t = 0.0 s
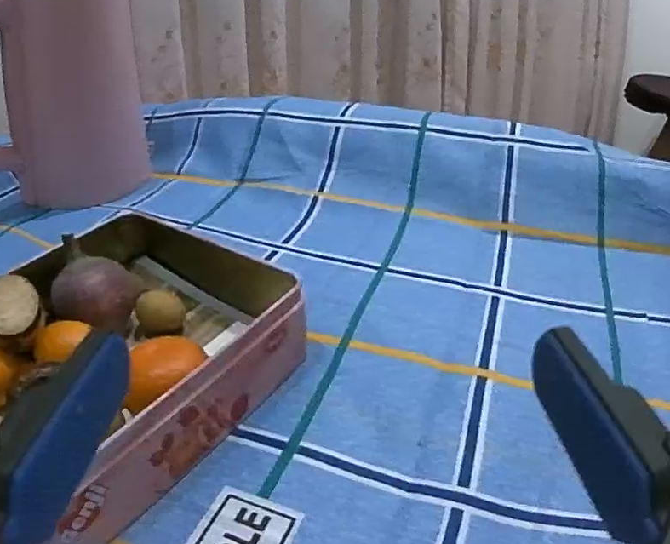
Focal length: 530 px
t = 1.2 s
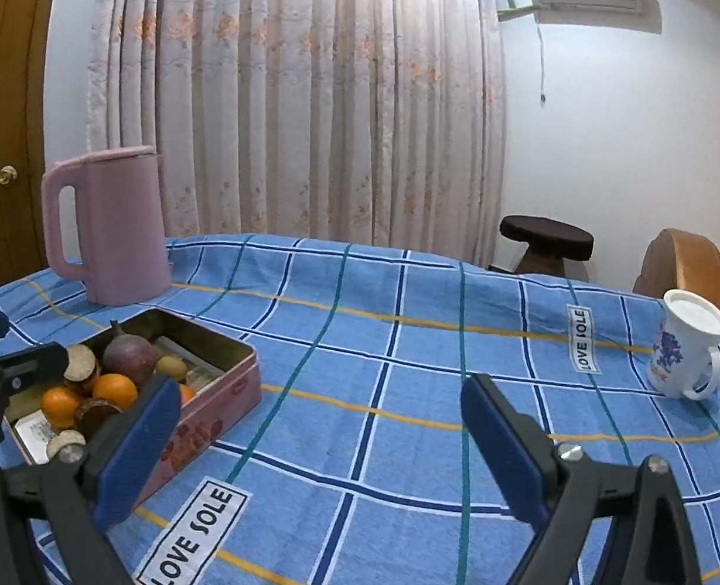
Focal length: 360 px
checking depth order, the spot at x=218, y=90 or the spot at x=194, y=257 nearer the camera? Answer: spot at x=194, y=257
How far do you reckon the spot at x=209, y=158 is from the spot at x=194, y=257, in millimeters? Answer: 689
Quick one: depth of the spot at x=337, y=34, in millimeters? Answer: 1197
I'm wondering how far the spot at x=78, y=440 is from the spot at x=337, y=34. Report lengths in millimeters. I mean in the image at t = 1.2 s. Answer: 1553
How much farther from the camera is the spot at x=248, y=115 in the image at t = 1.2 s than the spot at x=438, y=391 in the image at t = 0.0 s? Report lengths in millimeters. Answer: 838
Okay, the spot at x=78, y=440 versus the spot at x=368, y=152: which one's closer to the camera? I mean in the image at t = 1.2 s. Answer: spot at x=78, y=440
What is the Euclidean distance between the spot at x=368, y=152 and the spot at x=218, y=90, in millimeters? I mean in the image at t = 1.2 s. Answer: 683
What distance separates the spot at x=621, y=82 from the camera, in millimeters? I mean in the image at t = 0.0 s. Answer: 2162
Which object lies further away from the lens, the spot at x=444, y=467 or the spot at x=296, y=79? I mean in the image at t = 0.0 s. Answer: spot at x=296, y=79
